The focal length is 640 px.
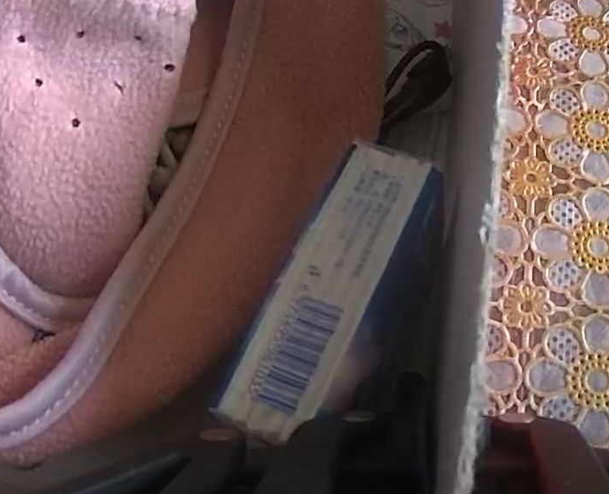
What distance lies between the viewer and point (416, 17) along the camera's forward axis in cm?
20.9

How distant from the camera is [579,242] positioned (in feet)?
0.69

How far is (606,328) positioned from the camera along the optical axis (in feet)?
0.64

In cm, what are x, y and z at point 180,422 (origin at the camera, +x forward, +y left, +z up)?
(17.1, 3.6, -4.8)

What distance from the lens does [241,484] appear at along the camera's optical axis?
0.08 metres

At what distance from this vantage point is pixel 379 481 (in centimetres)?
8.6

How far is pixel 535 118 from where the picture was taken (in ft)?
0.77

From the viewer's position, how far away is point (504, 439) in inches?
3.56

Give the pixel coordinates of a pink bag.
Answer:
[106,130]

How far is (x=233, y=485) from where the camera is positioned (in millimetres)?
81
